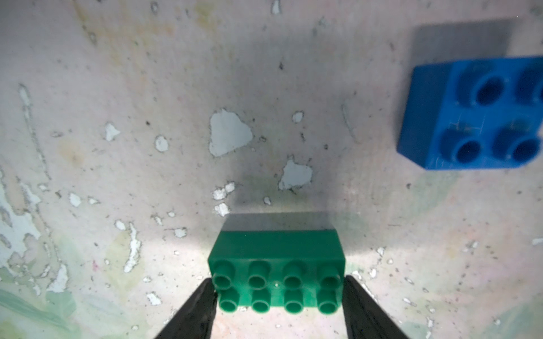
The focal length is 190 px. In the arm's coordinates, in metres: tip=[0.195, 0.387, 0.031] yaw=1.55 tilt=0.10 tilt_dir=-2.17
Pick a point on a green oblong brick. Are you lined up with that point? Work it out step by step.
Green oblong brick: at (276, 258)
Spot straight below the gripper: (275, 283)
Error right in the picture ≈ 0.001 m
Error up in the picture ≈ 0.018 m
Picture right, in the arm's axes = (cos(yaw), sin(yaw)) = (cos(1.55), sin(1.55)) = (0.021, 1.000)
Picture up, in the arm's axes = (-sin(yaw), cos(yaw)) = (-1.000, 0.021)
Move = error right * picture right + error up * picture up = 0.001 * (0.021, 1.000) + 0.018 * (-1.000, 0.021) = (-0.018, 0.001) m
New position = tip + move = (0.195, 0.387) + (-0.018, 0.001) = (0.177, 0.388) m
Distance to move = sqrt((-0.018)^2 + 0.001^2) = 0.018 m
Lined up (within 0.02 m)? 0.018 < 0.02, so yes
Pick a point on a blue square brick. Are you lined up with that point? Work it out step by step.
Blue square brick: at (476, 114)
Spot straight below the gripper: (275, 283)
Error right in the picture ≈ 0.064 m
Error up in the picture ≈ 0.076 m
Picture right, in the arm's axes = (cos(yaw), sin(yaw)) = (cos(1.55), sin(1.55)) = (0.021, 1.000)
Picture up, in the arm's axes = (-sin(yaw), cos(yaw)) = (-1.000, 0.021)
Move = error right * picture right + error up * picture up = 0.064 * (0.021, 1.000) + 0.076 * (-1.000, 0.021) = (-0.075, 0.066) m
New position = tip + move = (0.195, 0.387) + (-0.075, 0.066) = (0.120, 0.453) m
Distance to move = sqrt((-0.075)^2 + 0.066^2) = 0.100 m
Lined up (within 0.02 m)? 0.100 >= 0.02, so no
